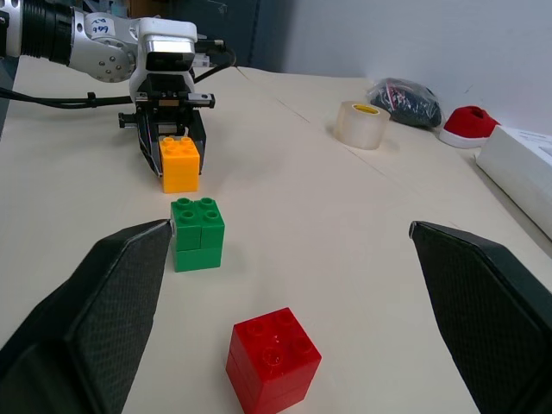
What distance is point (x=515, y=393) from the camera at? 60 millimeters
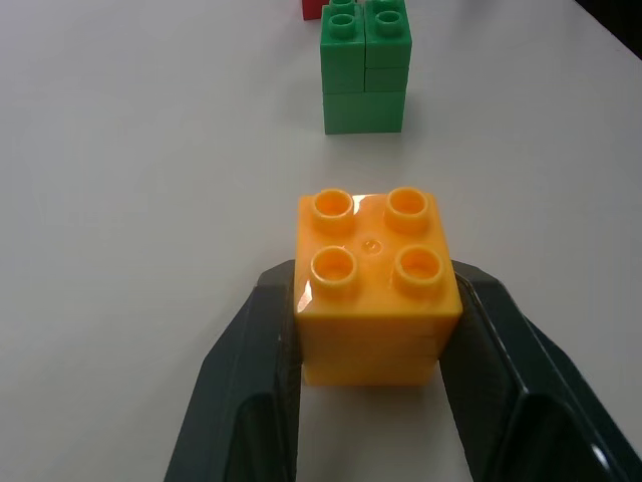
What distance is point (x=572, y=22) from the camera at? 197 millimeters
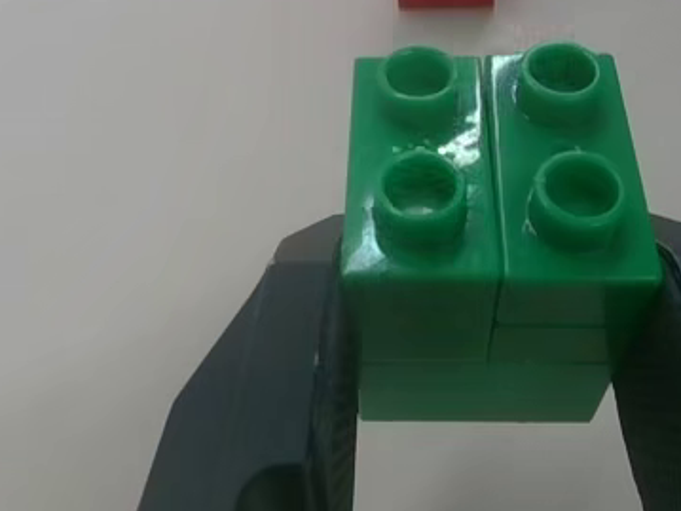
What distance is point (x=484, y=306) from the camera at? 79 millimeters
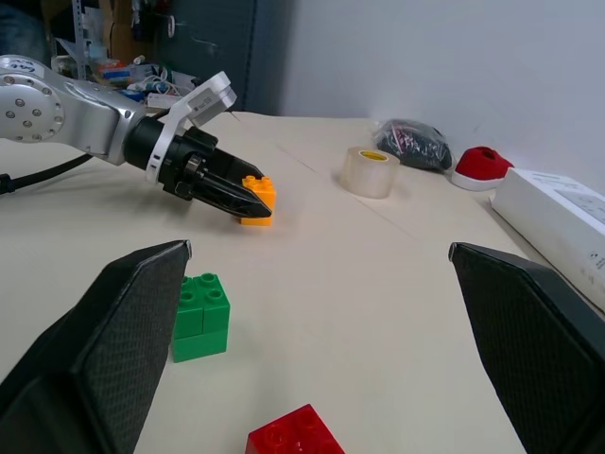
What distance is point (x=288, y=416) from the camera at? 156 millimeters
